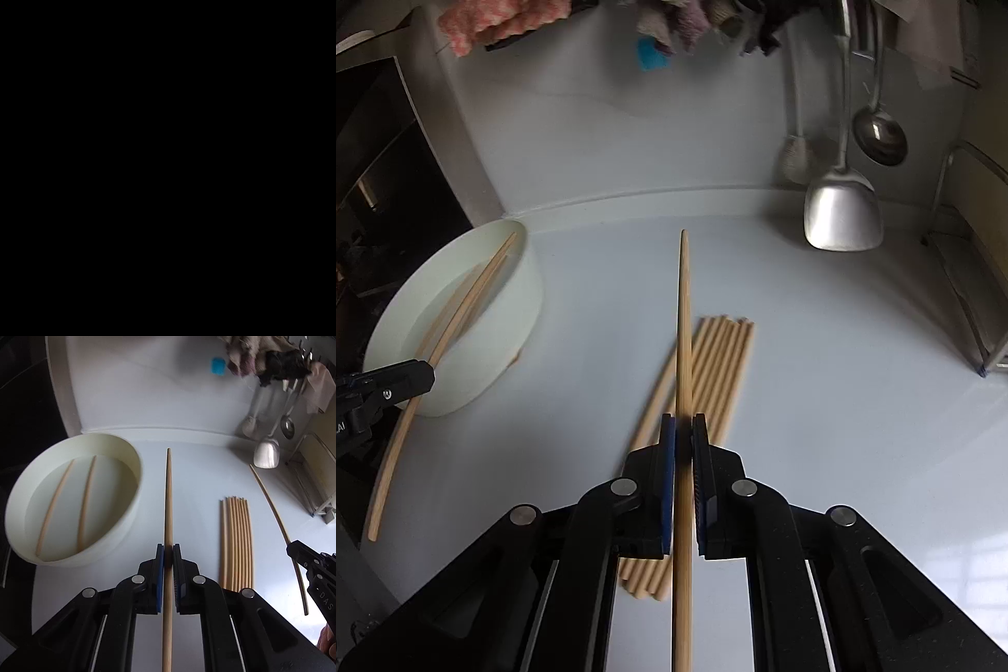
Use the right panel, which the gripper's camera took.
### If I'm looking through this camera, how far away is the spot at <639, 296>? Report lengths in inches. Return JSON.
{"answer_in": 13}

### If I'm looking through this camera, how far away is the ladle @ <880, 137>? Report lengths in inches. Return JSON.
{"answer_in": 9}

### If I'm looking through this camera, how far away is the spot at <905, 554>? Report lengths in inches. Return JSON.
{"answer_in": 5}

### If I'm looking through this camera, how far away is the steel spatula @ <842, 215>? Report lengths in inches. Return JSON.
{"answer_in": 11}

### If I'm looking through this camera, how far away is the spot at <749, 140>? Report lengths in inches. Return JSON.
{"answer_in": 13}

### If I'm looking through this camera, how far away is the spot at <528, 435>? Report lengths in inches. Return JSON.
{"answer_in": 10}

